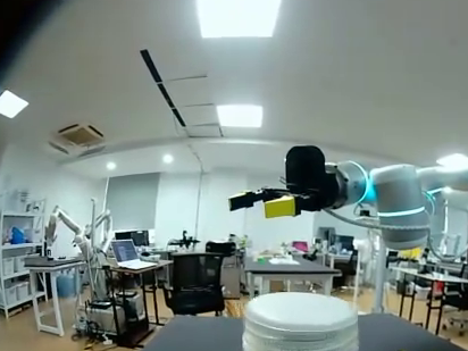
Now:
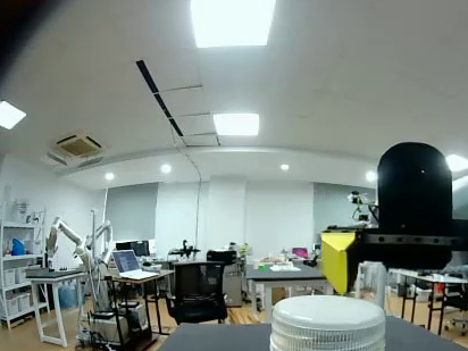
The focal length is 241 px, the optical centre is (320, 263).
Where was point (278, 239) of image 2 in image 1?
[279, 231]
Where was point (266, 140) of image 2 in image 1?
[269, 132]
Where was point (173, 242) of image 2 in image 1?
[172, 232]
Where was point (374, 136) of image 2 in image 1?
[378, 132]
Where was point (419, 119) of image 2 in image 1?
[424, 116]
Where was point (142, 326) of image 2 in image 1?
[139, 316]
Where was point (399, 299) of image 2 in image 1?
[398, 296]
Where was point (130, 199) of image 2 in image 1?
[130, 188]
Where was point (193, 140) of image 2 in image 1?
[196, 130]
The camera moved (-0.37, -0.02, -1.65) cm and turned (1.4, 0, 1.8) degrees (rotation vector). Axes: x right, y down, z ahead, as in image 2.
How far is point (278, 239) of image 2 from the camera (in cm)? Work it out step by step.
Same point in image 1: (279, 231)
Lens distortion: small
Corrected for the turn = (279, 231) rotated by (-1.4, 0, -1.8) degrees = (278, 238)
Parallax in y = 238 - 239 = -1 px, too small to triangulate
Depth ~ 394.3 cm
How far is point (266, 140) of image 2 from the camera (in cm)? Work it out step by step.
Same point in image 1: (269, 132)
Lens distortion: too large to triangulate
Depth ~ 259.7 cm
